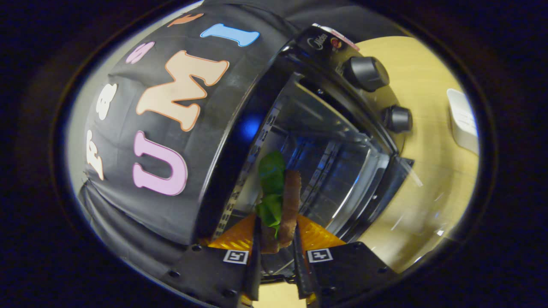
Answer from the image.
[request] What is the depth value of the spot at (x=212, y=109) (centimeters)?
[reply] I'd say 46.0 centimeters.
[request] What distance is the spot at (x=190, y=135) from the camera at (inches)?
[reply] Maybe 18.1 inches.
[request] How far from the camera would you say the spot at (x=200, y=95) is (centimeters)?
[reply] Its depth is about 42.0 centimeters.
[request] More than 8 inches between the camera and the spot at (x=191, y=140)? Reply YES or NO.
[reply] YES
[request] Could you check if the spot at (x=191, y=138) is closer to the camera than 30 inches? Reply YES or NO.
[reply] YES
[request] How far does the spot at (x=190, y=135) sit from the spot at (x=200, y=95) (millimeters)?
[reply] Looks like 181 millimeters.
